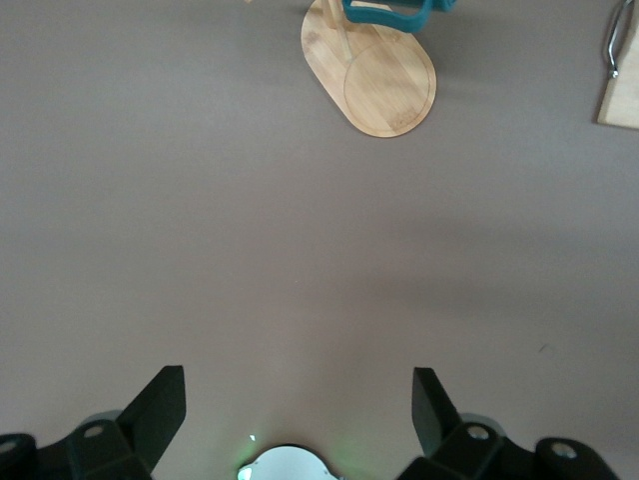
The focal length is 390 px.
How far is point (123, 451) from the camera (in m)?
0.094
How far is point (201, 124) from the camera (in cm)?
58.0
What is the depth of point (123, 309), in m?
0.656
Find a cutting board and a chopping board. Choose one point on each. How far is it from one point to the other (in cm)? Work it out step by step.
Cutting board: pixel (620, 107), depth ≈ 52.7 cm
Chopping board: pixel (373, 69), depth ≈ 53.8 cm
Gap across the image ≈ 34.2 cm
Depth gap = 53.8 - 52.7 = 1.1 cm
Distance = √(gap across the image² + depth gap²) = √(34.2² + 1.1²) = 34.2 cm
